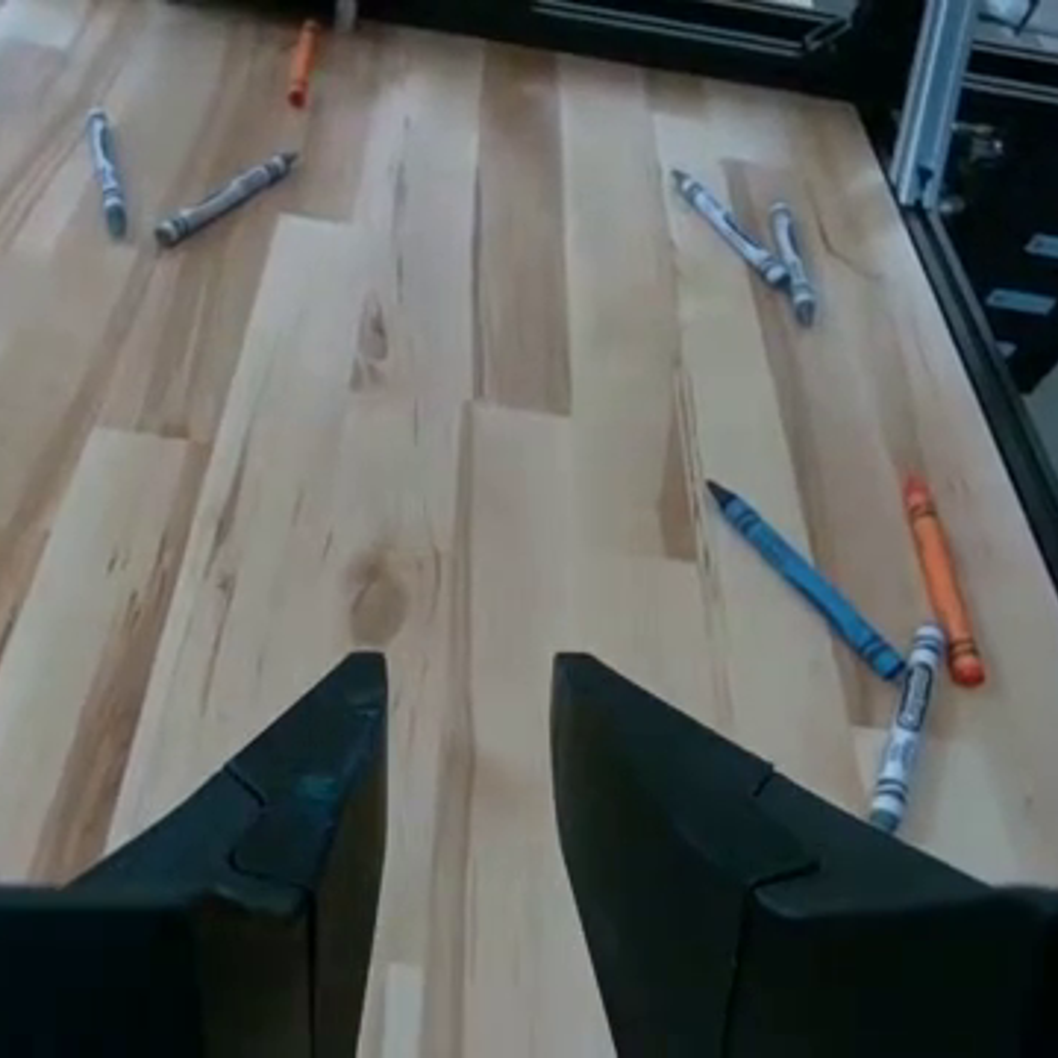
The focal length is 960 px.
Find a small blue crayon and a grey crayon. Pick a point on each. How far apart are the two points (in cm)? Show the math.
Small blue crayon: at (792, 568), depth ≈ 33.5 cm
Grey crayon: at (192, 218), depth ≈ 41.2 cm
Offset across the image ≈ 27.2 cm
Depth offset = 41.2 - 33.5 = 7.7 cm
Distance = √(offset across the image² + depth offset²) = √(27.2² + 7.7²) = 28.3 cm
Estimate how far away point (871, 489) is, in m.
0.372
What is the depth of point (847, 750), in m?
0.300
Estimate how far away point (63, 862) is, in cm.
25.0
